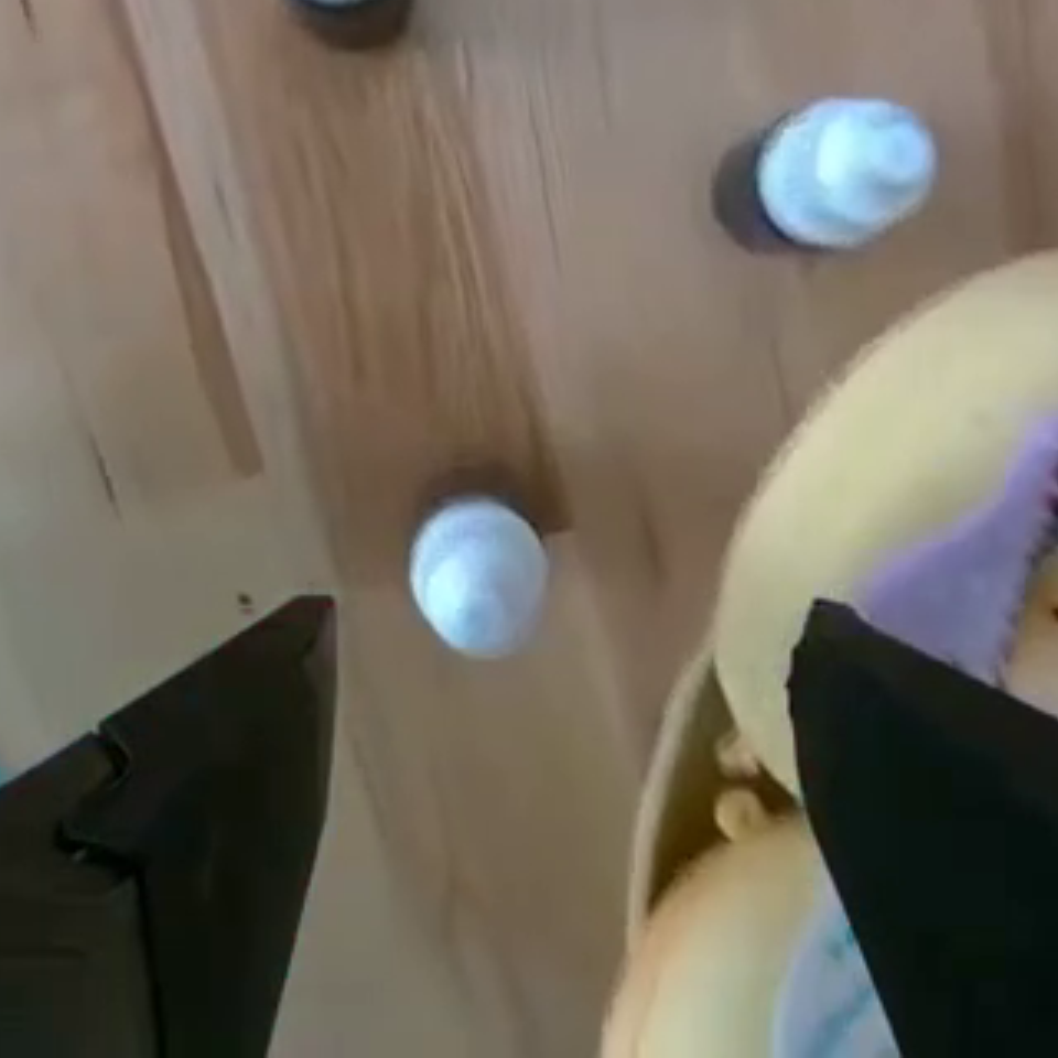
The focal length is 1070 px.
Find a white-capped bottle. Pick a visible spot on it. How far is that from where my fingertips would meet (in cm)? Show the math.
Where the fingertips would meet: pixel (583, 659), depth ≈ 11.0 cm
White-capped bottle: pixel (477, 570), depth ≈ 13.8 cm
Forward = object depth - fingertip depth = 13.8 - 11.0 = 2.8 cm
Right of the fingertips ≈ -1.1 cm
Down from the fingertips ≈ -0.6 cm
Distance = sqrt(forward^2 + right^2 + down^2) = sqrt(2.8^2 + (-1.1)^2 + (-0.6)^2) = 3.1 cm
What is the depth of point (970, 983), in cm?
7.5
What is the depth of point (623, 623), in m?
0.17
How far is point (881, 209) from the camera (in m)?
0.12
